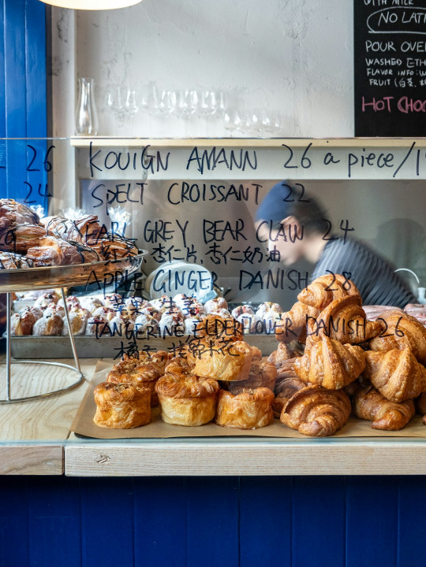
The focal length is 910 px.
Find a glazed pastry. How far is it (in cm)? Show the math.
Pixel: (330, 363)
Edge pixels: (294, 362), (364, 363)
Size in the image = √((364 − 294)² + (363 − 362)²) = 70 px
Real size ≈ 11.0 cm
Distance = focal length × real size ÷ size in the image = 910 × 11.0 ÷ 70 = 143.0 cm
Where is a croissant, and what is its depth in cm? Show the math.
Pixel: (346, 321)
Edge pixels: (317, 316), (383, 327)
Size in the image = √((383 − 317)² + (327 − 316)²) = 67 px
Real size ≈ 10.7 cm
Distance = focal length × real size ÷ size in the image = 910 × 10.7 ÷ 67 = 145.3 cm
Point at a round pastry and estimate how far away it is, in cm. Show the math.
Pixel: (187, 398)
Edge pixels: (155, 390), (215, 404)
Size in the image = √((215 − 155)² + (404 − 390)²) = 62 px
Real size ≈ 9.7 cm
Distance = focal length × real size ÷ size in the image = 910 × 9.7 ÷ 62 = 142.4 cm
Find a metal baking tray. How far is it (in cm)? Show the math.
Pixel: (108, 346)
Edge pixels: (11, 346), (276, 341)
Size in the image = √((276 − 11)² + (346 − 341)²) = 265 px
Real size ≈ 48.9 cm
Distance = focal length × real size ÷ size in the image = 910 × 48.9 ÷ 265 = 167.9 cm
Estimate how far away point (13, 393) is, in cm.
161.5
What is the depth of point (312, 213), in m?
1.438
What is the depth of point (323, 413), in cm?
141.6
